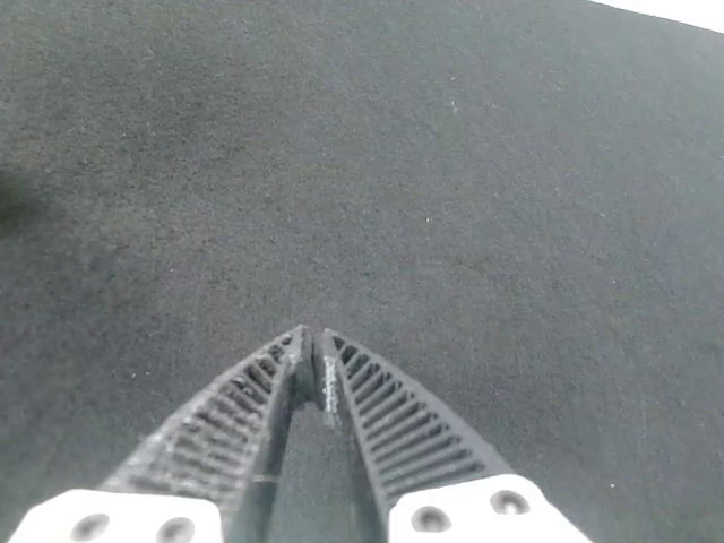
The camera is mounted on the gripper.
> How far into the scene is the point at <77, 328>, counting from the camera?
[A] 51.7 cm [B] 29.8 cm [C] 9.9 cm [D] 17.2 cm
D
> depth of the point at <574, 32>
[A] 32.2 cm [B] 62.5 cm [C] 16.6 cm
A
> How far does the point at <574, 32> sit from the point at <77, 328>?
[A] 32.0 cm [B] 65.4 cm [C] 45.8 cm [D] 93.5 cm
A
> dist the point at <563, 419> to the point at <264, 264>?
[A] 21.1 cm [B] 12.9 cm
B
